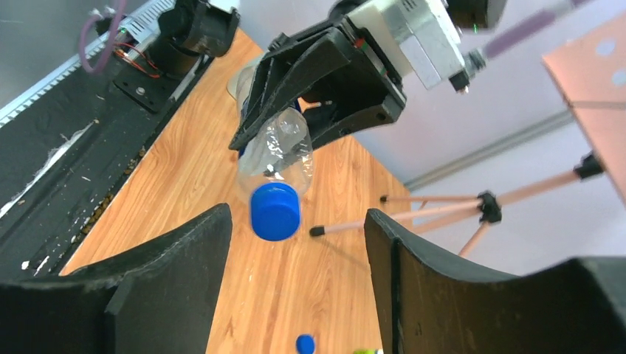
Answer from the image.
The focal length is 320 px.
**Question:** Tell me the distance between the camera and pixel 559,192. I need it in centimeters.
**Answer:** Approximately 72 cm.

**Question:** How much distance separates the camera from the cap at 275,212? I need it in centimeters.
**Answer:** Approximately 18 cm.

**Question:** which is nearer, pixel 546,133 or pixel 83,243
**Answer:** Pixel 83,243.

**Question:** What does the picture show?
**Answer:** A robot gripper holds a clear plastic bottle with a blue cap above a light wooden surface, with another gripper's black fingers in the foreground.

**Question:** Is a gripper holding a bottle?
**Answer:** Yes, a black gripper is.

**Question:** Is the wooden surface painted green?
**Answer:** No, it's light brown wood.

